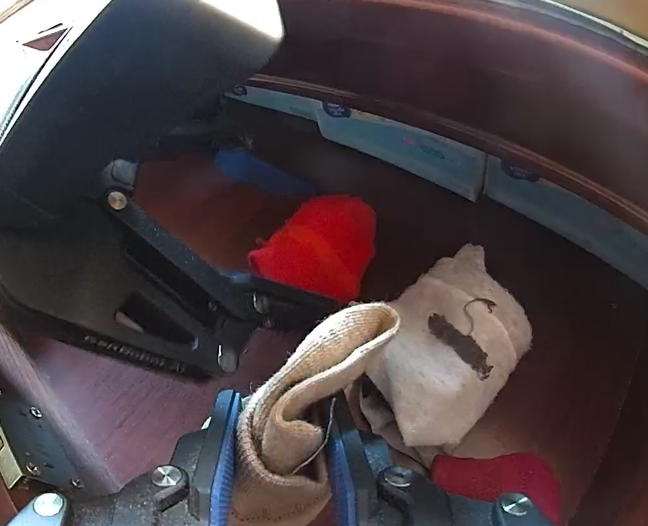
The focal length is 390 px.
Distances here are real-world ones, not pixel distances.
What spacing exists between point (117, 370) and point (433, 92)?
209mm

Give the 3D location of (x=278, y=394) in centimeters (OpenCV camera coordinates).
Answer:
(-1.1, 3.3, 9.6)

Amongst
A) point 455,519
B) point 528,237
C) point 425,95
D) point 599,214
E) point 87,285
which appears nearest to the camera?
point 455,519

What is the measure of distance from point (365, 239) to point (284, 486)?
12.0 centimetres

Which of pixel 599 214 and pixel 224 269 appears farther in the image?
pixel 224 269

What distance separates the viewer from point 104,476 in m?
0.156

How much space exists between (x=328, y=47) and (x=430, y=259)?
0.127 meters

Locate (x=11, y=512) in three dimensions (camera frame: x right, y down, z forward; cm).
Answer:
(-9.9, 7.9, 7.6)

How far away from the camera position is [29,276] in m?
0.074

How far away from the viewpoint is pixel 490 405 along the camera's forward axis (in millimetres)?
160

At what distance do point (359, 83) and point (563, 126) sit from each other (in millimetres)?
72

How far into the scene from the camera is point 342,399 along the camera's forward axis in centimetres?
10.3

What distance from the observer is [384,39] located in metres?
0.107

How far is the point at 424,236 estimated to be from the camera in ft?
0.723

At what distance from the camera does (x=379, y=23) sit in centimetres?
10.2

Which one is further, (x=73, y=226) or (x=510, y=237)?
(x=510, y=237)

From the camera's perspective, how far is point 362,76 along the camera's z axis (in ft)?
0.416

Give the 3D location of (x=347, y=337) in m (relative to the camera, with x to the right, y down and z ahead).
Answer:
(0.007, 0.020, 0.104)

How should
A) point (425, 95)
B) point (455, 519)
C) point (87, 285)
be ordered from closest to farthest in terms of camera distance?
point (455, 519), point (87, 285), point (425, 95)

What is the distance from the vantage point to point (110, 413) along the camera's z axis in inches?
7.13

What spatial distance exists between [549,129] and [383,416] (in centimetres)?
12.3

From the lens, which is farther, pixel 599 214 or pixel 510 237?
pixel 510 237

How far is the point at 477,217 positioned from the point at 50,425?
0.844ft
